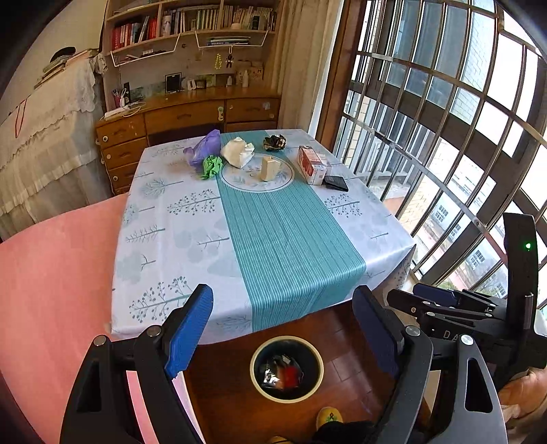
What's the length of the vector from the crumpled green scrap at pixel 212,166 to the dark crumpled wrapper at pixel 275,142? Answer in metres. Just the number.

0.23

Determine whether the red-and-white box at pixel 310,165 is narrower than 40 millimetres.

No

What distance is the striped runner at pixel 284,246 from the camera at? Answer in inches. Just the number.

16

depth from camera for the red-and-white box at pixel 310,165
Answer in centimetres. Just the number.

52

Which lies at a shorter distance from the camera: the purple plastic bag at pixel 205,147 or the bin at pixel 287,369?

purple plastic bag

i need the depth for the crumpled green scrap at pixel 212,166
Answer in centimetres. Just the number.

50

